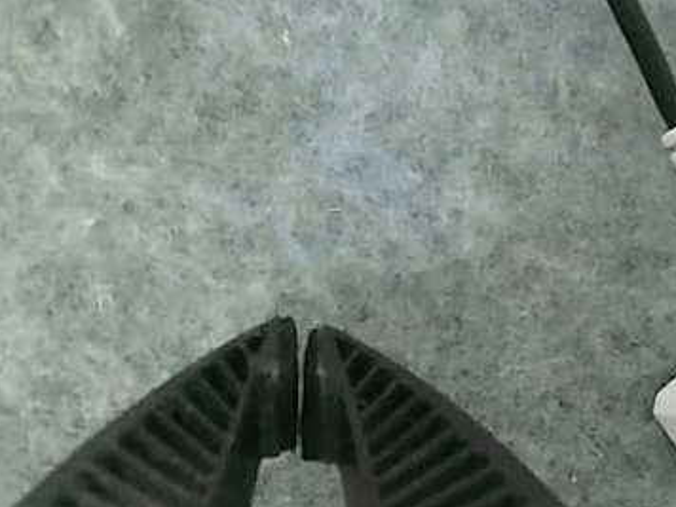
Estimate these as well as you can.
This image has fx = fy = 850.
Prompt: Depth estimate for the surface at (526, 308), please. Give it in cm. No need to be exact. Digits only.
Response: 16

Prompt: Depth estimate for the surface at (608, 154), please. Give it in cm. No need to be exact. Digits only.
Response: 16

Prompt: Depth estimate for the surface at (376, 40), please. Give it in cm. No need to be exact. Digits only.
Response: 16

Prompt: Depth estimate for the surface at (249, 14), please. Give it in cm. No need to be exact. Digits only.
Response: 15

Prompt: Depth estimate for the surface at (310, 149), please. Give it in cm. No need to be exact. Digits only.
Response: 16

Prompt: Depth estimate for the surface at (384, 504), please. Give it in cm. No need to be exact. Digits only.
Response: 9

